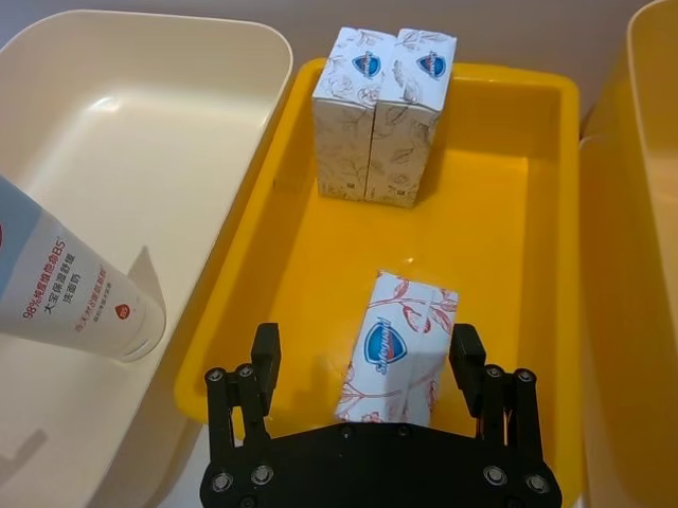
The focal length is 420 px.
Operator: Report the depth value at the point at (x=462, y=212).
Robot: 30.1 centimetres
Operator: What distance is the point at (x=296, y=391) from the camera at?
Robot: 25.8 centimetres
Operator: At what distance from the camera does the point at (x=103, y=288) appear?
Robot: 23.2 centimetres
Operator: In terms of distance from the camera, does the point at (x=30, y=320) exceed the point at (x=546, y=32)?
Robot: no
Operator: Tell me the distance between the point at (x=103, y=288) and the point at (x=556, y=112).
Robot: 29.0 centimetres
